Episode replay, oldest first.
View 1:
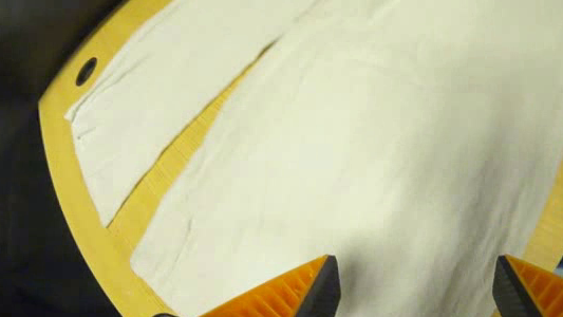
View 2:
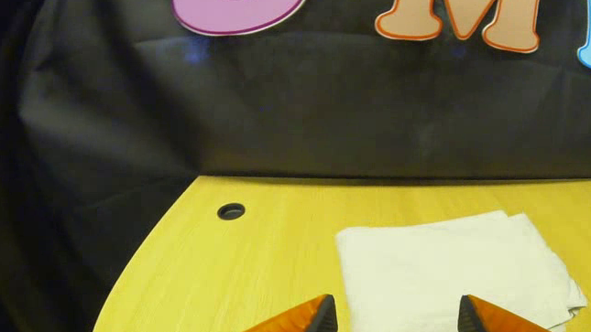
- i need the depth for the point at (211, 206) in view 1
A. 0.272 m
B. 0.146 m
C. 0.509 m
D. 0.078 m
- A. 0.272 m
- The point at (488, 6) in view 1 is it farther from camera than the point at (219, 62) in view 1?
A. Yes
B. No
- B. No
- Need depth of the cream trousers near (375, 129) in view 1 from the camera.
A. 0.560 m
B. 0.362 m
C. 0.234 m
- C. 0.234 m
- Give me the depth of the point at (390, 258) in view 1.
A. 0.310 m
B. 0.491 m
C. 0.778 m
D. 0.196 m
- D. 0.196 m
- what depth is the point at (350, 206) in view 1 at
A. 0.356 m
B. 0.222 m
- B. 0.222 m
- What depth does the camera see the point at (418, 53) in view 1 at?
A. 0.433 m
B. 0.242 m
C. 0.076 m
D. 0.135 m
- B. 0.242 m
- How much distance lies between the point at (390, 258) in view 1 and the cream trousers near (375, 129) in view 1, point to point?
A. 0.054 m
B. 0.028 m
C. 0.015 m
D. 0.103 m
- D. 0.103 m
